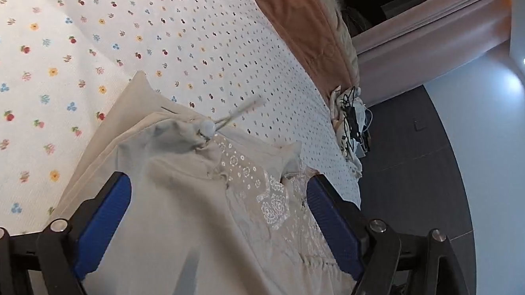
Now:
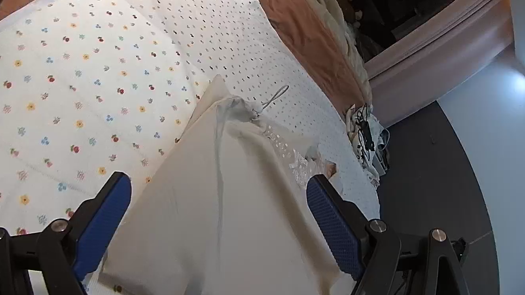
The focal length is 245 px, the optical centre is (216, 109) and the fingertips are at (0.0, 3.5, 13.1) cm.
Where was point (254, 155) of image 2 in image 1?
[194, 215]
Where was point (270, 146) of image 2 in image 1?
[223, 194]
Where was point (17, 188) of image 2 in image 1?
out of view
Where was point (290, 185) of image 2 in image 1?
[250, 246]
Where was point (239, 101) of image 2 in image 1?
[168, 126]
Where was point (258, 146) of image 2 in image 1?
[202, 201]
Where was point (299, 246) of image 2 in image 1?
out of view
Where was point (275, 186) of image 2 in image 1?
[227, 255]
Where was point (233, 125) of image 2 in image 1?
[160, 165]
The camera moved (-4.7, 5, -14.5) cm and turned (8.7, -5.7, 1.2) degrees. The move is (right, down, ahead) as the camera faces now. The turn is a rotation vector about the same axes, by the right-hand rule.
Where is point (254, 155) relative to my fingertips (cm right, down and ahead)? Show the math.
Match in image 1: (194, 215)
Lens distortion: small
With the camera's turn undone = (194, 215) rotated by (-8.7, 5.7, -1.2) degrees = (220, 262)
Shift in y = 262 - 155 = 107 px
Pixels from centre = 262 - 109 = 153 px
Depth = (focal length * move down - pixels from centre * move ahead) / shift = (245 * 5 - 153 * (-14.5)) / 107 = (1225 - (-2218.5)) / 107 = 3443.5 / 107 = 32.2 cm
Right of the camera: about 5.1 cm
Down from the camera: about 6.2 cm
Offset = (right, down, depth) - fingertips = (5.1, 6.2, 32.2) - (0.0, 3.5, 13.1) = (5.1, 2.7, 19.1) cm
Would the fingertips close on that exact spot? no
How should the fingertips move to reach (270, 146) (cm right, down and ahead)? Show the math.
Match in image 1: (223, 194)
Lens distortion: small
With the camera's turn undone = (223, 194) rotated by (-8.7, 5.7, -1.2) degrees = (251, 239)
Shift in y = 239 - 146 = 93 px
Pixels from centre = 239 - 109 = 130 px
Depth = (focal length * move down - pixels from centre * move ahead) / shift = (245 * 5 - 130 * (-14.5)) / 93 = (1225 - (-1885)) / 93 = 3110 / 93 = 33.4 cm
Right of the camera: about 7.6 cm
Down from the camera: about 5.2 cm
Offset = (right, down, depth) - fingertips = (7.6, 5.2, 33.4) - (0.0, 3.5, 13.1) = (7.6, 1.7, 20.3) cm
Would the fingertips close on that exact spot? no
